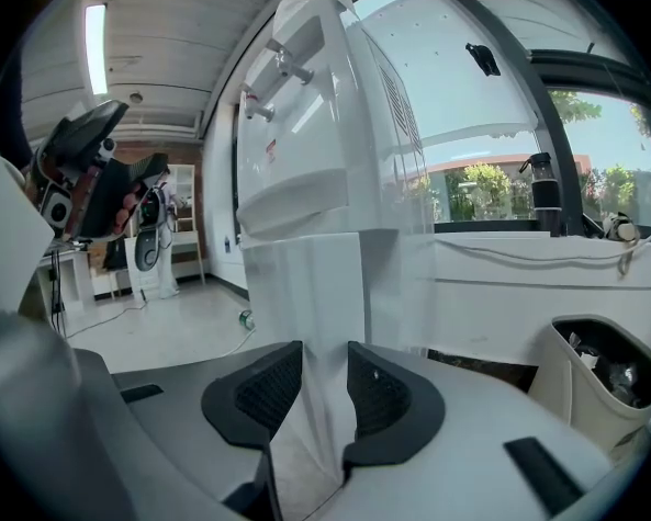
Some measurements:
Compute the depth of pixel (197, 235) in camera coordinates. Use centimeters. 197.4 cm
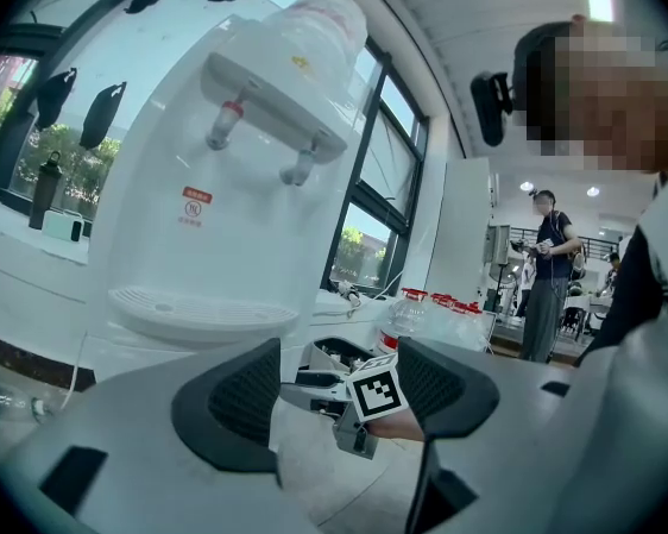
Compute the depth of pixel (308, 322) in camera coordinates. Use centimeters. 28.9 cm
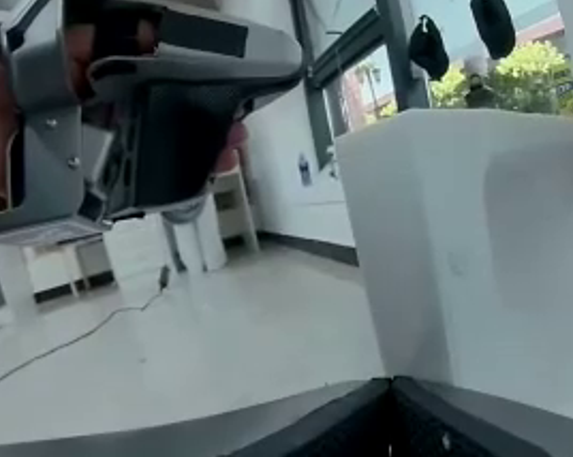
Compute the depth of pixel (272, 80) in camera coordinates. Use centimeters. 17.1 cm
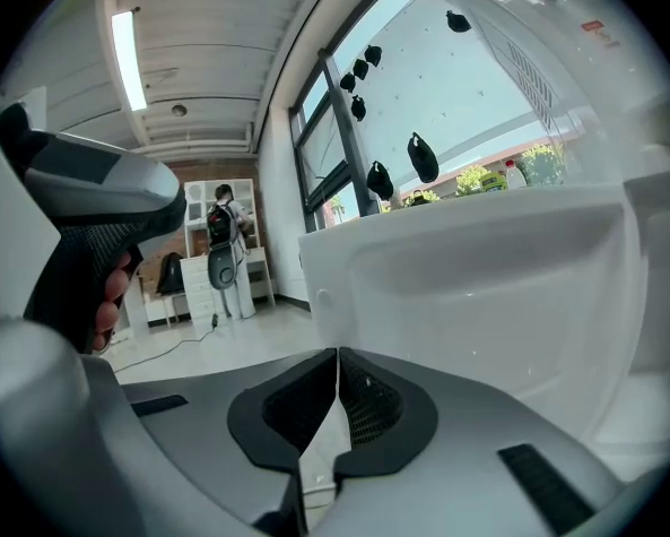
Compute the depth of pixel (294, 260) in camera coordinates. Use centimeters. 174.9 cm
